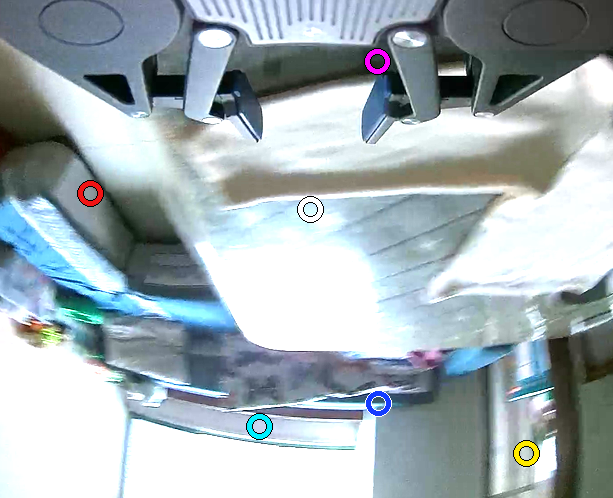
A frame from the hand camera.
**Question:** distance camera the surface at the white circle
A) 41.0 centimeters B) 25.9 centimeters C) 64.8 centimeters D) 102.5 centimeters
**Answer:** B)

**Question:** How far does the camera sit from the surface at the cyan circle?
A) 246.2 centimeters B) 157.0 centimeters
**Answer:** A)

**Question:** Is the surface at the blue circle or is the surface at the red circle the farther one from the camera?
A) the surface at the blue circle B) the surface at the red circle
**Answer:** A)

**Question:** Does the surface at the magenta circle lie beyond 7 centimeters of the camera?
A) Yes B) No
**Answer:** A)

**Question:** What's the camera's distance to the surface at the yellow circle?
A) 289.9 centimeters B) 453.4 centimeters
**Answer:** A)

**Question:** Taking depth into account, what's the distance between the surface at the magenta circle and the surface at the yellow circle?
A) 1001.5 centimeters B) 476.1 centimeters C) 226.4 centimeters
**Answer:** B)

